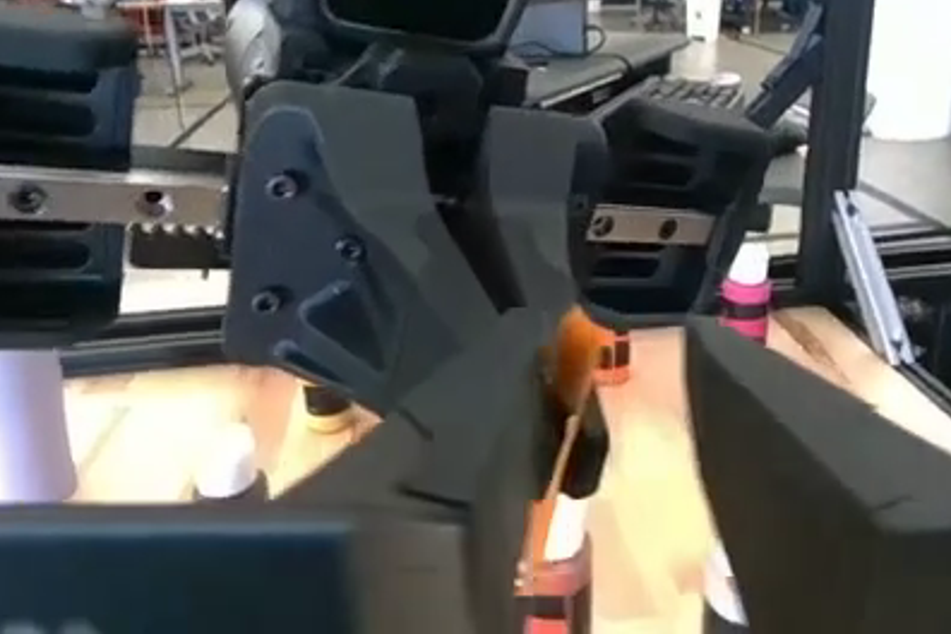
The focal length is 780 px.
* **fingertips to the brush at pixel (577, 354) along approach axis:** 0.4 in
